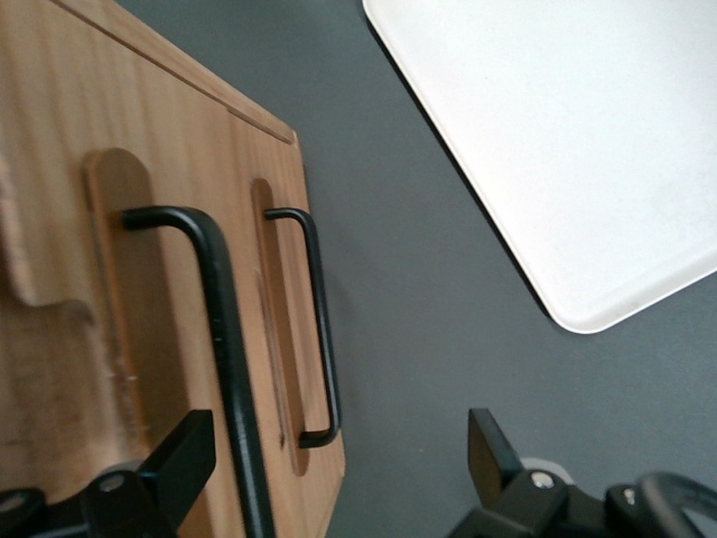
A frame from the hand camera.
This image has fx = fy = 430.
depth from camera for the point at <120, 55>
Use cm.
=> Approx. 15.6 centimeters.
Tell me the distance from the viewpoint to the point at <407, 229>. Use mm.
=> Approx. 407 millimeters.
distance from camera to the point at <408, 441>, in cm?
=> Approx. 43.6 centimeters.
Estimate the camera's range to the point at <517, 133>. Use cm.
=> Approx. 38.1 centimeters.
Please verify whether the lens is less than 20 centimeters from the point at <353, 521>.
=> No.
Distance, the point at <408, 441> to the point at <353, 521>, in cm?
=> Approx. 11.2 centimeters.
